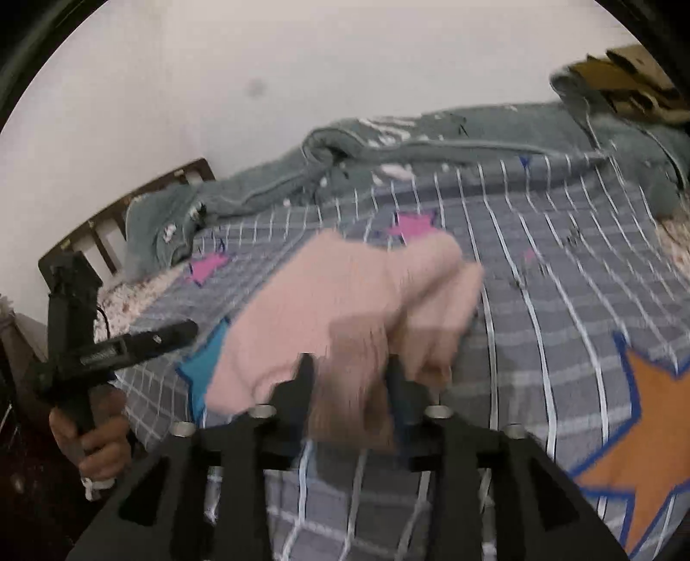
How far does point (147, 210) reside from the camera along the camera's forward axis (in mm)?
731

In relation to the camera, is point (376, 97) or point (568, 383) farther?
point (376, 97)

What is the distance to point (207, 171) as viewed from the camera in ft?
3.686

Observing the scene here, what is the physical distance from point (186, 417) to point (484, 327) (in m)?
0.313

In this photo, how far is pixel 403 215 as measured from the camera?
451mm

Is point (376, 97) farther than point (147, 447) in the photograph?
Yes

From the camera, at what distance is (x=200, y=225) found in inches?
26.77

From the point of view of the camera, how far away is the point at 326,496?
0.142 metres

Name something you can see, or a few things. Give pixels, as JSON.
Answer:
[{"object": "wooden headboard", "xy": [121, 233]}, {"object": "garment", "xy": [345, 298]}]

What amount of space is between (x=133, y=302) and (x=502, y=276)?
85.6 cm

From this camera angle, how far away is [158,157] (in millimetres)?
882

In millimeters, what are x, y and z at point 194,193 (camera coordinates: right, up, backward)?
(-582, 378, -822)

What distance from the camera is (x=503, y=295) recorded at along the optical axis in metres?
0.213

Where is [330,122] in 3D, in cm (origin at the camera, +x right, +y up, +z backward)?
(-7.4, 62.8, -82.8)

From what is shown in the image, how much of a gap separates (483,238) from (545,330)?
18.5cm

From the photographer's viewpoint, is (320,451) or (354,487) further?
(320,451)

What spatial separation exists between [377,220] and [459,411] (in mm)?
372

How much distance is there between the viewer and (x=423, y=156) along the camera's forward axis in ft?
1.521
